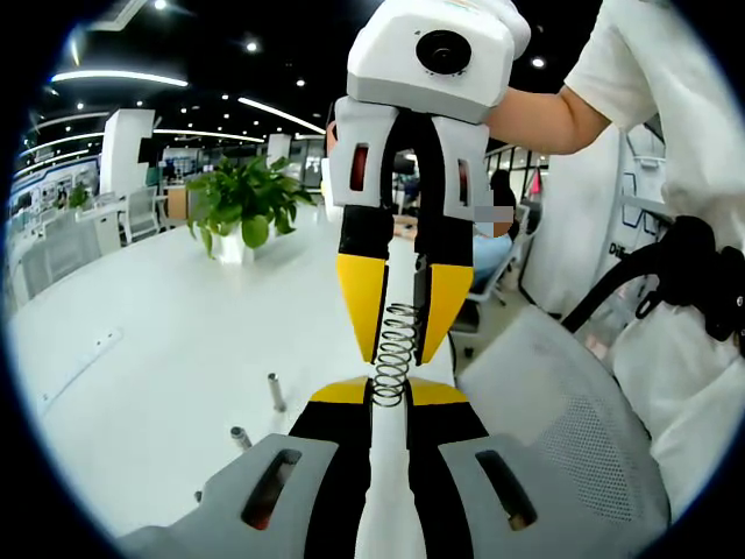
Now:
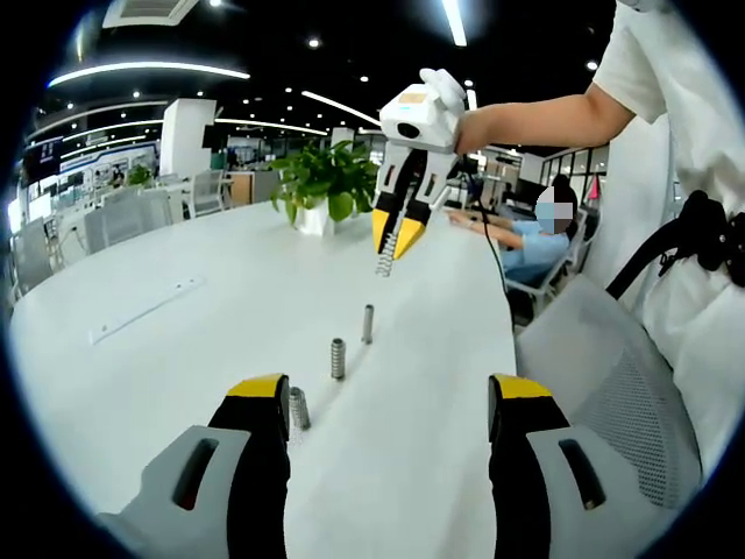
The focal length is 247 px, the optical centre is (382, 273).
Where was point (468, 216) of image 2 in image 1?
[403, 223]
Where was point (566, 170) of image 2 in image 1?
[505, 165]
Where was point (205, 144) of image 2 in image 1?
[141, 159]
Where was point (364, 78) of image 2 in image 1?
[301, 82]
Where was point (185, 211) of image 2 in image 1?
[121, 233]
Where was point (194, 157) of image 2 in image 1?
[131, 173]
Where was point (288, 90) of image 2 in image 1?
[224, 97]
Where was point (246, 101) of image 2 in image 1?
[184, 110]
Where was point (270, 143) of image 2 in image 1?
[208, 153]
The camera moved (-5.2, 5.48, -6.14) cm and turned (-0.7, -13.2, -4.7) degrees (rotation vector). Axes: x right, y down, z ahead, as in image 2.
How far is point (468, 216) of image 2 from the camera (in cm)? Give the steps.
Match in image 1: (403, 223)
Lens distortion: small
Corrected for the turn = (403, 223) rotated by (0.7, 13.2, 4.7) degrees = (467, 222)
Disparity in y = 222 - 216 = 6 px, too small to triangulate
Depth by eye: about 121.4 cm
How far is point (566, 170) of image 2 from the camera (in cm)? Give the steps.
Match in image 1: (505, 165)
Lens distortion: too large to triangulate
Depth by eye: about 399.8 cm
